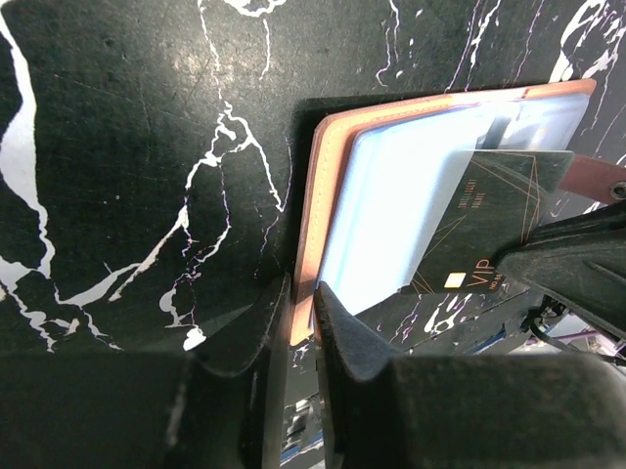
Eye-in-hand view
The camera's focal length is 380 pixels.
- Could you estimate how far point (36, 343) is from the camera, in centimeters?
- 10.7 cm
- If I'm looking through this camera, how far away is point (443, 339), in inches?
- 12.0 in
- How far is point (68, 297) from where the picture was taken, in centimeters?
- 10.4 cm
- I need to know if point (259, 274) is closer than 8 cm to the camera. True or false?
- False
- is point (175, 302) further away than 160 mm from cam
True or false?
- False
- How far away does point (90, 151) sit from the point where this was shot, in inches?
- 3.3 in
